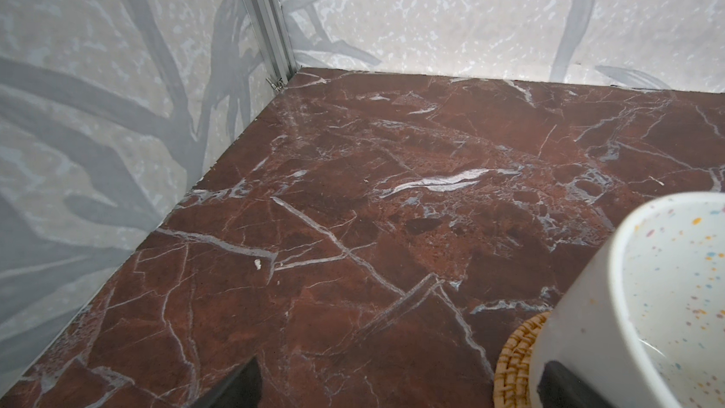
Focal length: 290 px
What is the fingertip distance to the white cup seen at column 704, row 313 (inches)? Leave out the unit.
Answer:
5.2
